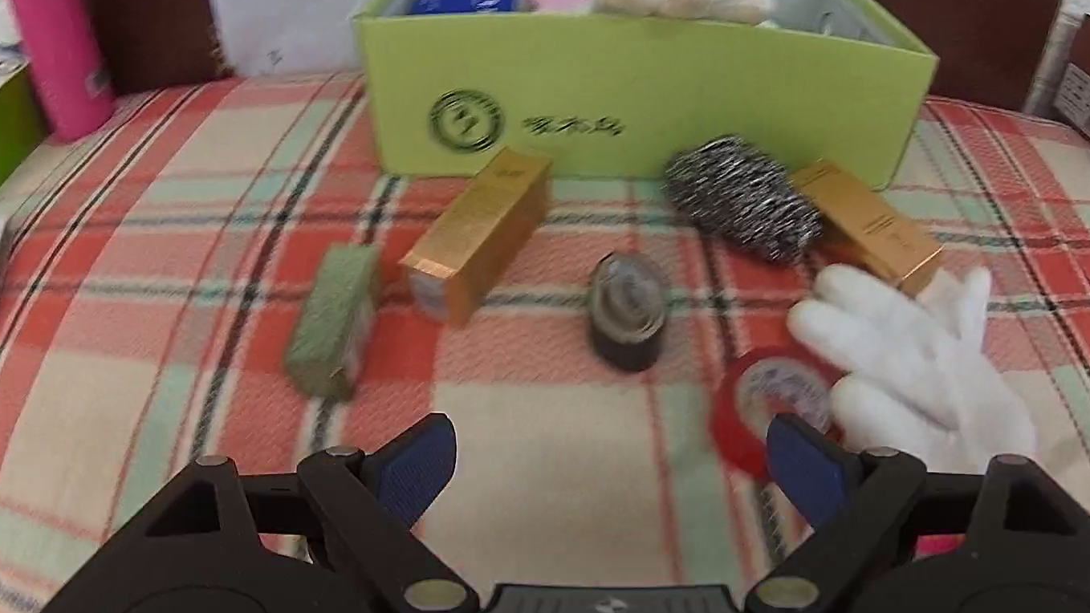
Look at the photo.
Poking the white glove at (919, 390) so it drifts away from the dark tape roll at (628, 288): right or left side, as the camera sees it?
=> left
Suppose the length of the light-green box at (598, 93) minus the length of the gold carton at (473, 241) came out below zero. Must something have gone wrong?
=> yes
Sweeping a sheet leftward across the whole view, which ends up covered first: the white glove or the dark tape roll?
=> the white glove
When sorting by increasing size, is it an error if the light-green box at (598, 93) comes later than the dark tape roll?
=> no
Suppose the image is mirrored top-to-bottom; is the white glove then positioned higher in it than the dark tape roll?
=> yes
